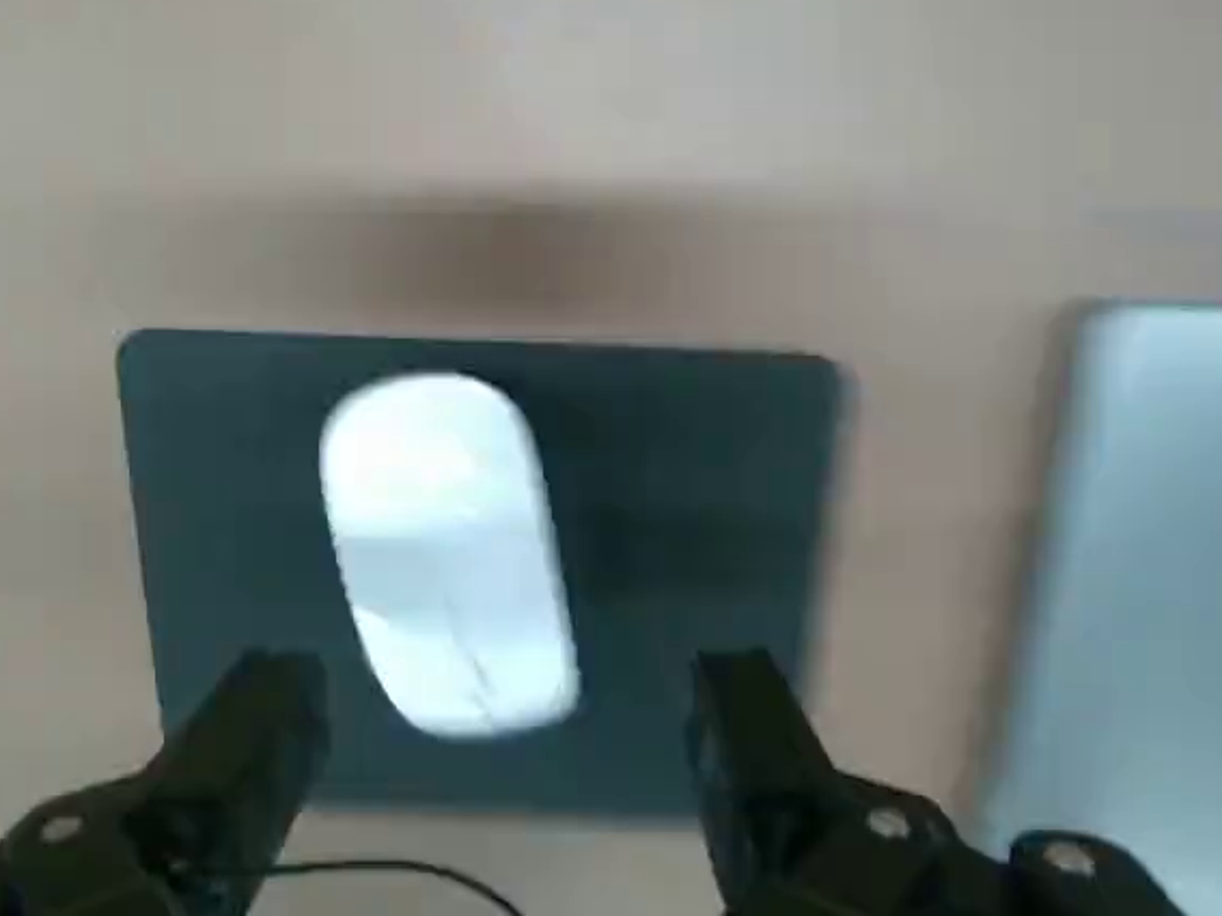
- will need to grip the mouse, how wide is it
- 0.058 metres
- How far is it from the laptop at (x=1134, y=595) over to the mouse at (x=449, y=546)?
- 0.199 metres
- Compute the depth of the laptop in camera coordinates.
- 0.241 metres
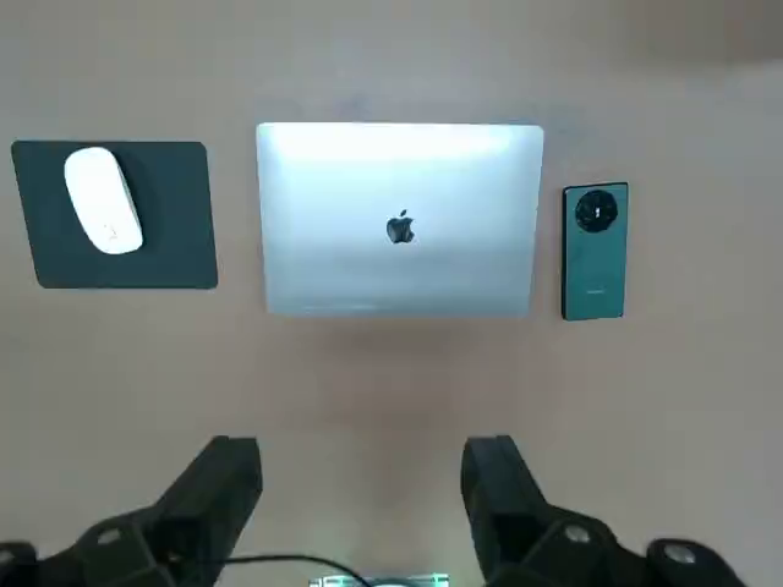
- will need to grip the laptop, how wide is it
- 0.214 metres
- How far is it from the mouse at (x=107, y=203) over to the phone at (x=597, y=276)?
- 0.552 metres
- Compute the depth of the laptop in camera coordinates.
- 0.540 metres
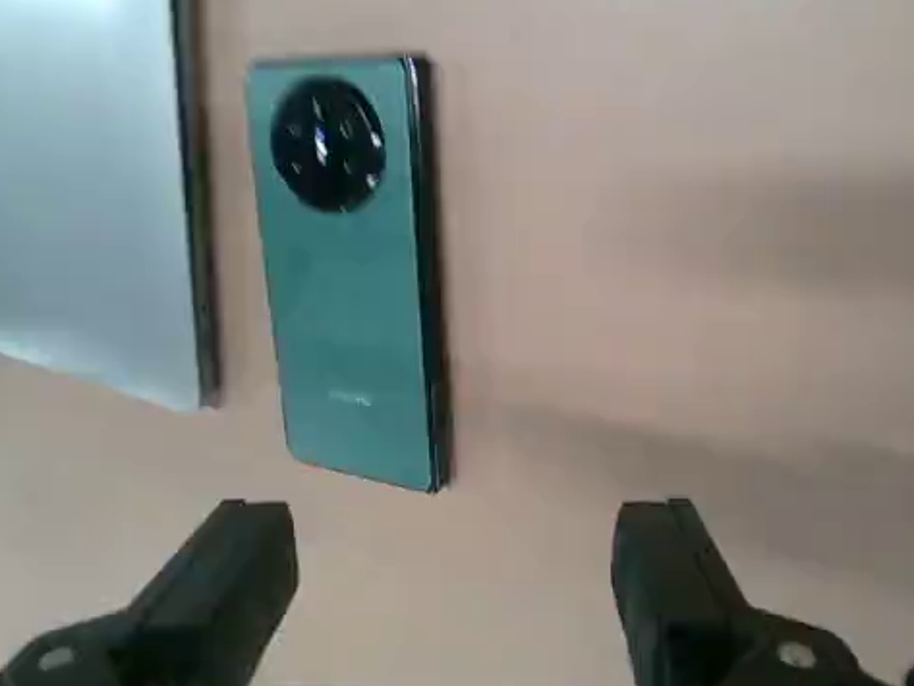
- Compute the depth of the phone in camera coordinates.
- 0.259 metres
